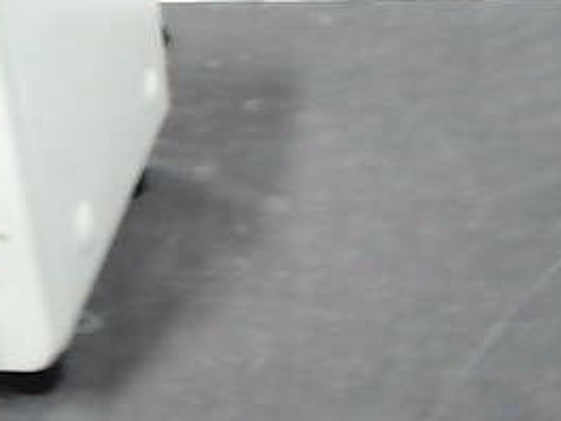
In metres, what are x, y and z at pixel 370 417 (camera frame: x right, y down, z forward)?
(0.030, 0.068, 0.318)

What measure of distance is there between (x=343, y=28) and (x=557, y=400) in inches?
15.00

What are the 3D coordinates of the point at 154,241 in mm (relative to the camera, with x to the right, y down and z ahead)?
(-56, 14, 418)

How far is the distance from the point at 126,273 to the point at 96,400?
8.0 cm

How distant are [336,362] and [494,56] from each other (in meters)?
0.316

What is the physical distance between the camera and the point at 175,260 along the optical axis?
15.97 inches

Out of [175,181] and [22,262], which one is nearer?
[22,262]

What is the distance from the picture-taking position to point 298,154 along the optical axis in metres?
0.493

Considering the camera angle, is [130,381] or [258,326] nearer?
[130,381]

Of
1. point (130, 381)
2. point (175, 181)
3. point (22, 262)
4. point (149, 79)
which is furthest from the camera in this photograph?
point (175, 181)

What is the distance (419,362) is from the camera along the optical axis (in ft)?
1.123

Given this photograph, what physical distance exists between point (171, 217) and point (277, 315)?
0.092 metres

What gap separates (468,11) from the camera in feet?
2.216

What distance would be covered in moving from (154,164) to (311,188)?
84 millimetres

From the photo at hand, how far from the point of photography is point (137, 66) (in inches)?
15.73

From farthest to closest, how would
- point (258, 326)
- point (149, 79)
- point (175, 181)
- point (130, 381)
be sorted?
point (175, 181)
point (149, 79)
point (258, 326)
point (130, 381)

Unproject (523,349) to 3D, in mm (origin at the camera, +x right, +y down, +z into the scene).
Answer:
(86, 50, 349)

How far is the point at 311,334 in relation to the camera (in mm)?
357

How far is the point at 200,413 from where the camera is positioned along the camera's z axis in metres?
0.321

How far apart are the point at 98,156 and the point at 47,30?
67 millimetres

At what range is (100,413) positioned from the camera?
32.1 cm

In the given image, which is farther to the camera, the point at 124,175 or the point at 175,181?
the point at 175,181

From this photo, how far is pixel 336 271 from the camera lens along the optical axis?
39.5 cm
